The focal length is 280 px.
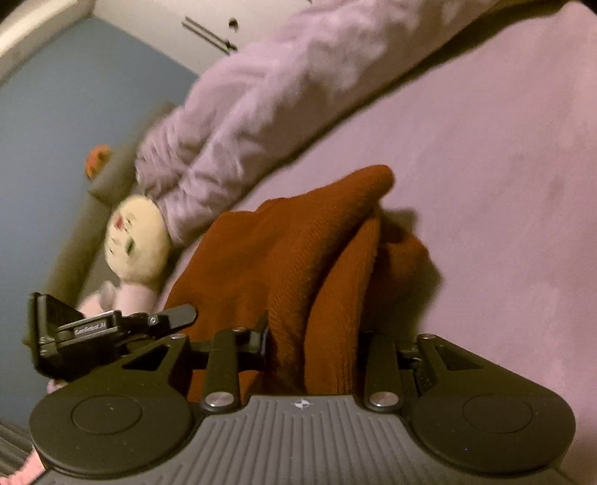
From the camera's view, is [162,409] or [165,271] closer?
[162,409]

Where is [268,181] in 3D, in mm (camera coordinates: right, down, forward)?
(-63, -134, 503)

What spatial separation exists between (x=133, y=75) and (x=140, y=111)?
396 mm

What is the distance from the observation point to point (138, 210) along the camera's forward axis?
2.385 ft

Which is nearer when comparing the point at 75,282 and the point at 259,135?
the point at 259,135

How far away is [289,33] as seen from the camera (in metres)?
0.701

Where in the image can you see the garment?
(284, 254)

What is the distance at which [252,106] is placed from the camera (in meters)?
0.414

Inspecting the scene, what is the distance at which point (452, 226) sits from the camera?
6.67 inches

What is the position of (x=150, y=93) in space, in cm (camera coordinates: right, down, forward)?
(-116.6, -122.9, 165.3)

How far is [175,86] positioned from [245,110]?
1997mm

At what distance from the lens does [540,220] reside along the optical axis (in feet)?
0.386

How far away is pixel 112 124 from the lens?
143.5 centimetres

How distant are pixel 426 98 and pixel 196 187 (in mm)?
520

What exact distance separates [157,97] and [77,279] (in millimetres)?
1467

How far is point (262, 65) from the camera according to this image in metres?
0.635

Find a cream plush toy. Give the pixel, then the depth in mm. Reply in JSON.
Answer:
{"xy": [136, 239], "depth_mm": 701}

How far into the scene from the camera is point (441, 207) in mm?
183

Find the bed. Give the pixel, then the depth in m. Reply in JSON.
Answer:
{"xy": [280, 93], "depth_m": 0.367}

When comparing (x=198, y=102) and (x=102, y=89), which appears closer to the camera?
(x=198, y=102)
